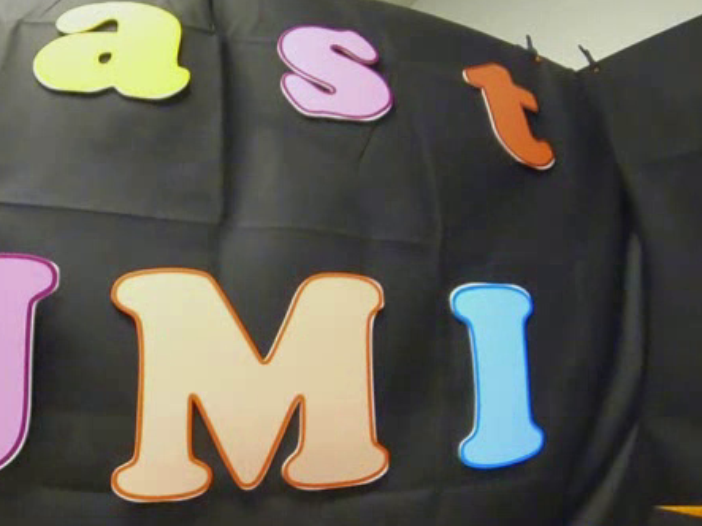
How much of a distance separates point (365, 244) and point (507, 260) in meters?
0.233

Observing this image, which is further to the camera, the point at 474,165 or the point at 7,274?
the point at 474,165

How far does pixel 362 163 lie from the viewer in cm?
73.6

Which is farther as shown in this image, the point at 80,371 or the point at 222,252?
the point at 222,252

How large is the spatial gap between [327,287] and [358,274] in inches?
1.95

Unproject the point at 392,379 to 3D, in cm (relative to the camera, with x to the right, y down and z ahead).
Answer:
(5.6, 15.6, 61.1)

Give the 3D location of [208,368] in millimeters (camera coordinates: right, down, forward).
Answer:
(-153, 131, 525)

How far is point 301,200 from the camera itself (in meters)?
0.670

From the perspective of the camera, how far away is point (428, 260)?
69.2 cm

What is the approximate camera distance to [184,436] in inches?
19.34

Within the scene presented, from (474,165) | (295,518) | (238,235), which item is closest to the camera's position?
(295,518)

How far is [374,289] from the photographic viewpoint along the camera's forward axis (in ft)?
2.108

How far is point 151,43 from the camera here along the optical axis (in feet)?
2.345

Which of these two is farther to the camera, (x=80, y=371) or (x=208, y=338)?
(x=208, y=338)

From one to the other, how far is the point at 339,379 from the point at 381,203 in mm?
281

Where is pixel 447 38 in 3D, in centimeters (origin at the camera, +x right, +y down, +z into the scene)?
(25.4, -52.3, 97.0)

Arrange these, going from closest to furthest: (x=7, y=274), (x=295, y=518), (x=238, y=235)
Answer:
(x=7, y=274)
(x=295, y=518)
(x=238, y=235)

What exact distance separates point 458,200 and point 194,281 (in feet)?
1.383

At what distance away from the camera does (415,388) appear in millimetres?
618

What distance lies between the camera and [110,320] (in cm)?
50.1

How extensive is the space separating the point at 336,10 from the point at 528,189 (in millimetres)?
517

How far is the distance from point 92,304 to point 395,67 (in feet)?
2.288

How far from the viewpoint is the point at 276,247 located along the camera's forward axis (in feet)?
2.043
